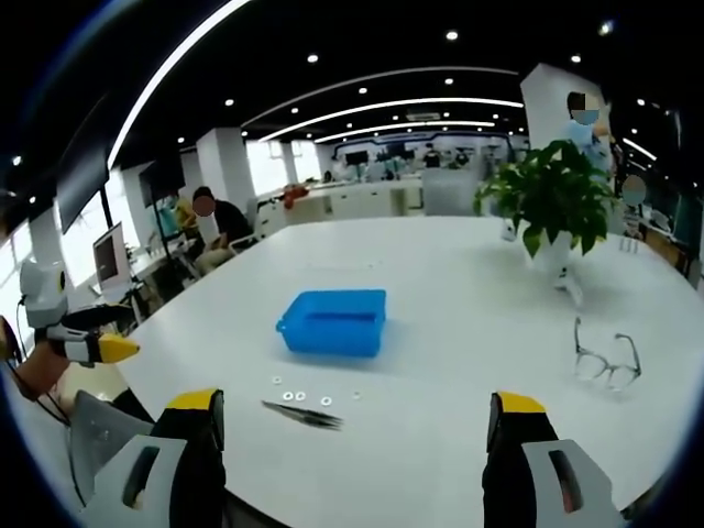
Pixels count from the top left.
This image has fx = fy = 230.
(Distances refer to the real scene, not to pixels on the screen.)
**Question:** distance from pixel (x=386, y=202) to pixel (x=453, y=353)?
**Answer:** Approximately 257.2 centimeters.

**Question:** Taking the metal tweezers at (x=303, y=414) as the closer one, how much farther is pixel (x=402, y=121)?
**Answer:** Approximately 450.6 centimeters.

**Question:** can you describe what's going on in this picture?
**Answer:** it's an open office with a big white table in front, holding a blue plastic tray, a pair of tweezers, some small white rings, glasses and a leafy green plant. two dark grippers with yellow tips reach in from the bottom edge. a few people and desks are visible in the background under a dark ceiling with strip lights.

**Question:** Using depth, how far is the container at (x=332, y=321) from the metal tweezers at (x=303, y=414)?
**Answer:** Approximately 19.8 centimeters.

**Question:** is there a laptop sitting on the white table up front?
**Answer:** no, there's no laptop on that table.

